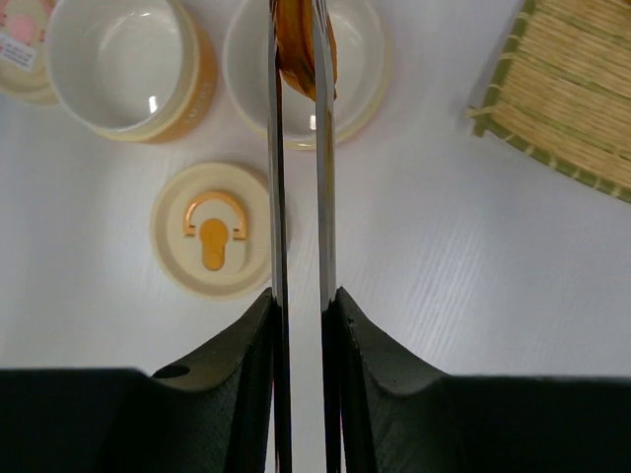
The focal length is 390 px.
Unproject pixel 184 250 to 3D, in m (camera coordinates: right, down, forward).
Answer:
(-0.111, 0.009, 0.328)

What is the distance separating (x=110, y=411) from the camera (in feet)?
0.104

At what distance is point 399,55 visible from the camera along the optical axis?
0.295m

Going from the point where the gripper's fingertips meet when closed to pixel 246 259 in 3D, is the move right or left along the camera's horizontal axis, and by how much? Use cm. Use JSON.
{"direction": "left", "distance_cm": 5.3}

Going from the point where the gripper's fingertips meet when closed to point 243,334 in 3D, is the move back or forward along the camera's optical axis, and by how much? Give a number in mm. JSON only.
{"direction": "back", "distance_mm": 54}

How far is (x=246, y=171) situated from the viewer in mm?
309

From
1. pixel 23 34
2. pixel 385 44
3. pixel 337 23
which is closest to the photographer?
pixel 385 44

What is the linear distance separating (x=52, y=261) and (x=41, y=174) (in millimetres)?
82

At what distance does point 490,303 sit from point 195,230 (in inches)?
9.72

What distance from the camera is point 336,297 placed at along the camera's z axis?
0.421 feet

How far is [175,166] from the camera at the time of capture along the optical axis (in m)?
0.334

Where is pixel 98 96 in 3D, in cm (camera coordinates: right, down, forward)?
(-17.6, -11.7, 31.0)

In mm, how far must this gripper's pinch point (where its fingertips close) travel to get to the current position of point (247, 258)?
178

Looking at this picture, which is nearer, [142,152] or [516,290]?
[516,290]

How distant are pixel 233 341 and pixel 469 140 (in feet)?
0.870

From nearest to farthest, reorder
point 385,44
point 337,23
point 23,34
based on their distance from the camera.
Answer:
point 385,44 → point 337,23 → point 23,34

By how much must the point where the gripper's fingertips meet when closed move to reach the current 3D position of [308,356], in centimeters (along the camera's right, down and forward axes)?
(-0.3, 8.1, 18.8)

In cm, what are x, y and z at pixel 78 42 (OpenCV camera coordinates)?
(-18.3, -15.2, 29.5)

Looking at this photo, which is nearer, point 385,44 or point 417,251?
point 385,44

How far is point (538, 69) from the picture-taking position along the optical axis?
0.895ft

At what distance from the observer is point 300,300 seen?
1.087ft

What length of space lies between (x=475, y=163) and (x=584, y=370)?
18.5 cm

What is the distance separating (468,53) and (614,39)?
96mm

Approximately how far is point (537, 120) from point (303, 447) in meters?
0.332

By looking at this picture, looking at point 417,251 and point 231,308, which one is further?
point 231,308

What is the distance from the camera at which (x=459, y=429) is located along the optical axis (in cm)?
3.1

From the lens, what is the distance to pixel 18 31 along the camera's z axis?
0.323 meters
